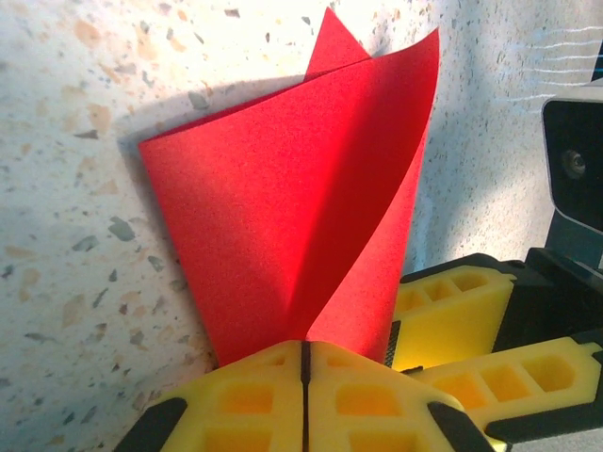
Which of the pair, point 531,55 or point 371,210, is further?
point 531,55

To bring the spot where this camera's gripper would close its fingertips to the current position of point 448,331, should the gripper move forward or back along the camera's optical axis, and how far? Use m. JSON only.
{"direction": "forward", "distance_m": 0.033}

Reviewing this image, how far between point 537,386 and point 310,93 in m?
0.088

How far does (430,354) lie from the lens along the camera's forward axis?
128mm

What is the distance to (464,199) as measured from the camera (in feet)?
0.637

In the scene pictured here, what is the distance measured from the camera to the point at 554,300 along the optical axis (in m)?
0.127

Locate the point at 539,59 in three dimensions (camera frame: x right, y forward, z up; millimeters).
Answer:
(159, 243, 111)

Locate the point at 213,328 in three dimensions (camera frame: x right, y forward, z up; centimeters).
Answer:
(-1.9, 7.9, -2.2)

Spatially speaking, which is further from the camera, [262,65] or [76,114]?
[262,65]

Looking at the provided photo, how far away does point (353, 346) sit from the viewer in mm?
103

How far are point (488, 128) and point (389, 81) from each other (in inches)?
4.95

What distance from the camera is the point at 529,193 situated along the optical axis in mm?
331

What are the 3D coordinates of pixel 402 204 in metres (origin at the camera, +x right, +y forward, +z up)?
(0.028, 0.101, 0.006)

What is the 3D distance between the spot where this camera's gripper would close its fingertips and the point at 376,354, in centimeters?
2.7

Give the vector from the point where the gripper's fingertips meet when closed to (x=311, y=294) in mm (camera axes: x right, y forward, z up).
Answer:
(1, 1, 17)

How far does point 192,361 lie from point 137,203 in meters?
0.038

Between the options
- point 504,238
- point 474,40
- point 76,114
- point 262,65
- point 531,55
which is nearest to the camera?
point 76,114

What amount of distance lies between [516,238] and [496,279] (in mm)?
247

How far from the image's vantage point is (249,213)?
0.253ft

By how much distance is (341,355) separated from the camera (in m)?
0.079

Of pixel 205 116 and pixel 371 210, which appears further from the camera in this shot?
pixel 371 210

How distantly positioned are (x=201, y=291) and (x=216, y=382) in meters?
0.018

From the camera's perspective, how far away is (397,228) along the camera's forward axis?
101 mm

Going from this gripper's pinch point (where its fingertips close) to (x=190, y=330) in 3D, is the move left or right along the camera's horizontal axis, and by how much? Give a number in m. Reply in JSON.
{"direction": "left", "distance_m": 0.025}

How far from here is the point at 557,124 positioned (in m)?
0.113

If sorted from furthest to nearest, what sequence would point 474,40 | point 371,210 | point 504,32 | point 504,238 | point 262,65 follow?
1. point 504,238
2. point 504,32
3. point 474,40
4. point 371,210
5. point 262,65

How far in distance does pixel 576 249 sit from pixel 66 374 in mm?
670
